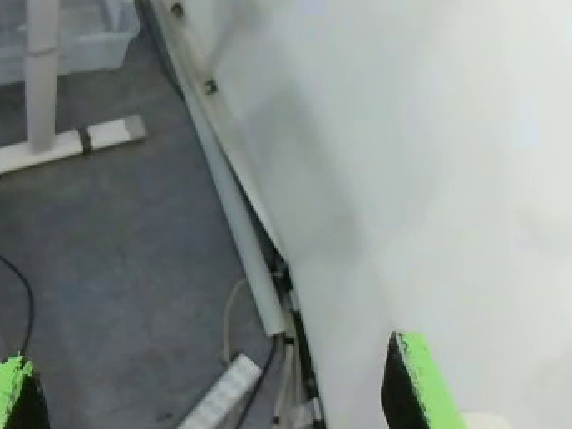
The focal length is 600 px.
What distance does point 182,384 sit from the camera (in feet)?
4.000

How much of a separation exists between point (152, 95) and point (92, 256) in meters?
0.434

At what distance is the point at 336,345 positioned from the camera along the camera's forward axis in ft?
3.914

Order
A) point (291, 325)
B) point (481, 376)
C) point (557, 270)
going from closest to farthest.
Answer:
point (557, 270) → point (481, 376) → point (291, 325)

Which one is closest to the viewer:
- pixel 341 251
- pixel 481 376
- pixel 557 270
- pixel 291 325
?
pixel 557 270

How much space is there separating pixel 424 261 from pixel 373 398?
32.2cm

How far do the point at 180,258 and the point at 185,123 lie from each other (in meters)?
0.339

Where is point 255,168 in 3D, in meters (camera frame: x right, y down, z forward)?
(-0.068, -0.103, 1.360)

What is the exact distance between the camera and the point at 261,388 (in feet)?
4.160

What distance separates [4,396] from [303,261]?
1146mm

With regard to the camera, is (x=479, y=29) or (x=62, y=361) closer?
(x=479, y=29)

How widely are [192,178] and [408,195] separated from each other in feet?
2.016

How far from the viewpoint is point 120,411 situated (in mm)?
1156

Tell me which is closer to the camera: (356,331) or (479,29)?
(479,29)

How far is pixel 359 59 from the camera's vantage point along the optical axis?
95.5cm

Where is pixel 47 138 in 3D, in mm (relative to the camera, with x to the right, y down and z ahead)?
(-511, -165, 1229)

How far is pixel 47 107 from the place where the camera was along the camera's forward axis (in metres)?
1.122

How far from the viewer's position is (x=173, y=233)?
1.329m

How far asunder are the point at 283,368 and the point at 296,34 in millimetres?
701

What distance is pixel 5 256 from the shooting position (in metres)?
1.188

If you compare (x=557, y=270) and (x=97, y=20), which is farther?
(x=97, y=20)

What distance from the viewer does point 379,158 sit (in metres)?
0.972

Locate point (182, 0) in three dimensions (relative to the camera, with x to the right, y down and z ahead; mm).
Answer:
(-256, -551, 1477)
